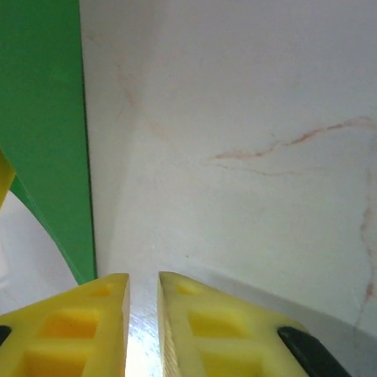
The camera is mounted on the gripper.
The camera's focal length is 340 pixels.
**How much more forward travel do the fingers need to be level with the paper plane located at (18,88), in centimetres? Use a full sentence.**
Depth-wise, along the approach, the paper plane located at (18,88) lies in front of the fingers by 5.2 centimetres.

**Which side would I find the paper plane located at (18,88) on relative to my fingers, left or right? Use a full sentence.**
Horizontally, the paper plane located at (18,88) is offset from the gripper to the left.

